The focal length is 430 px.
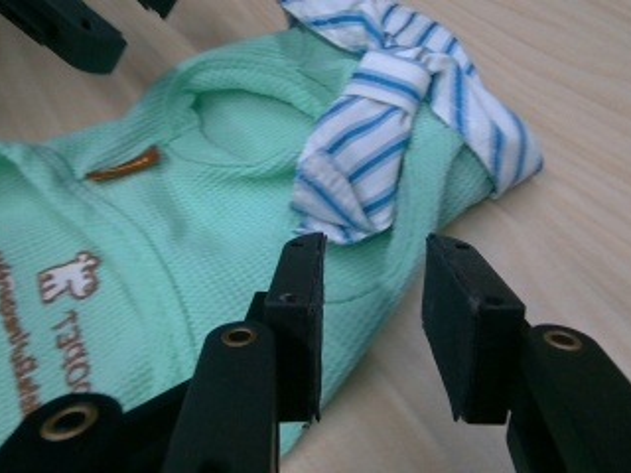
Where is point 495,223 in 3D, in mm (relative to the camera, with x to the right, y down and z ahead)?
(71, -5, 165)

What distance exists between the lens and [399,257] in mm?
132

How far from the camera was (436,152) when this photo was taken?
0.483ft

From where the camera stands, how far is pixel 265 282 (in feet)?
0.54

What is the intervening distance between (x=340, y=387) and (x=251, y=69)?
0.461ft

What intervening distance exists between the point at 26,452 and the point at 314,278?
47 millimetres

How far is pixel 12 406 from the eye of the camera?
15.5cm

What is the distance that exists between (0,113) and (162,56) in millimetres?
89

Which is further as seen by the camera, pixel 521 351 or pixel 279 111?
pixel 279 111

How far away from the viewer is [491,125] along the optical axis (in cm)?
15.1

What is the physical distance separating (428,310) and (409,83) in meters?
0.09

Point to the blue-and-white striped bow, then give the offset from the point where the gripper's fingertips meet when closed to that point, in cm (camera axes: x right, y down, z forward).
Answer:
(409,109), offset (2.0, -5.1, 3.8)

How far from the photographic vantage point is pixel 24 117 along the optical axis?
0.744 ft

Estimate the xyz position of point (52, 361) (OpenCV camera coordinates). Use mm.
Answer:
(-96, 46, 160)

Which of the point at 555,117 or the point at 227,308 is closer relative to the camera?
the point at 227,308

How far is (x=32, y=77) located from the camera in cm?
24.1

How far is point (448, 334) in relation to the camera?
0.08m

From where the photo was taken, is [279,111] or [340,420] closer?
[340,420]
